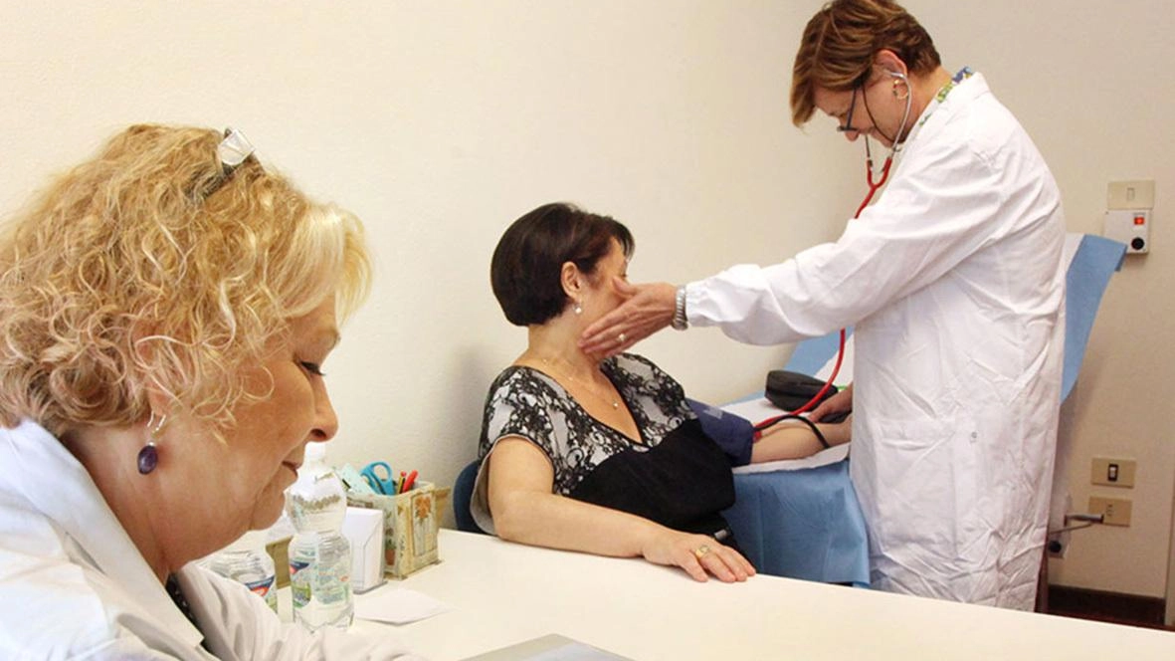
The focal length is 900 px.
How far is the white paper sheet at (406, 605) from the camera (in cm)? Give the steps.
Edges: (355, 597), (446, 611)
True size ≈ 13.1 cm
Apparent size = √((446 − 355)² + (611 − 597)²) = 92 px
Distance from the camera = focal length × true size / apparent size = 900 × 13.1 / 92 = 128.2 cm
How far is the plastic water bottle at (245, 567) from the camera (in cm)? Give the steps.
Edges: (204, 562), (277, 609)
True size ≈ 11.3 cm
Apparent size = √((277 − 204)² + (609 − 562)²) = 87 px
Distance from the camera = focal length × true size / apparent size = 900 × 11.3 / 87 = 116.9 cm
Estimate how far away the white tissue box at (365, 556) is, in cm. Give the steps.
Edges: (362, 508), (364, 592)
True size ≈ 12.6 cm
Apparent size = √((364 − 362)² + (592 − 508)²) = 84 px
Distance from the camera = focal length × true size / apparent size = 900 × 12.6 / 84 = 135.0 cm
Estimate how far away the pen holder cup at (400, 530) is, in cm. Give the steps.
Edges: (393, 494), (393, 578)
True size ≈ 13.2 cm
Apparent size = 578 − 494 = 84 px
Distance from the camera = focal length × true size / apparent size = 900 × 13.2 / 84 = 141.4 cm
